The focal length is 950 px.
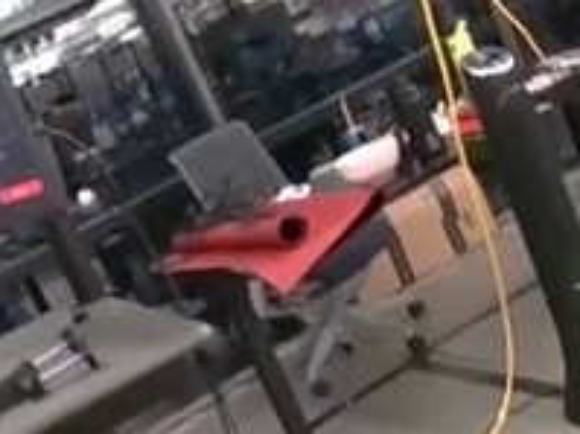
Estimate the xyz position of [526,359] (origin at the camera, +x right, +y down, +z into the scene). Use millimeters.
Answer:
(739, 457, 3034)

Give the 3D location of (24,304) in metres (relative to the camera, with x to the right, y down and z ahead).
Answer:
(-0.992, 0.326, 3.451)

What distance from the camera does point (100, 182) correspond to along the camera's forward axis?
11.682 ft

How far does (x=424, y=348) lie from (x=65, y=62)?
1681 millimetres

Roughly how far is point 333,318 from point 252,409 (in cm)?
45.1

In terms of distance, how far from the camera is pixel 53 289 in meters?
3.506

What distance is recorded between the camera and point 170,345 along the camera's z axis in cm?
109.9

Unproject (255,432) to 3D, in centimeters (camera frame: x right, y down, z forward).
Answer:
(-12.4, 75.3, 324.4)

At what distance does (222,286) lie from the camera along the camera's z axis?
104.08 inches

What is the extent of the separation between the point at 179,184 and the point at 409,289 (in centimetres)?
104.2

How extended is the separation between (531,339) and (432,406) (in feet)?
1.425

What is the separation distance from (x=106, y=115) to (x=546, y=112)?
163.2cm

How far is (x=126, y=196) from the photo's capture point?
11.844ft

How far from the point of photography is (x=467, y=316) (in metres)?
3.598

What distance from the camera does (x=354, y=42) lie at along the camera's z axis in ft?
13.344

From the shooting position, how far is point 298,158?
384.1 cm

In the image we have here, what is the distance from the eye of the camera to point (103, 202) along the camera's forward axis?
3.569 meters
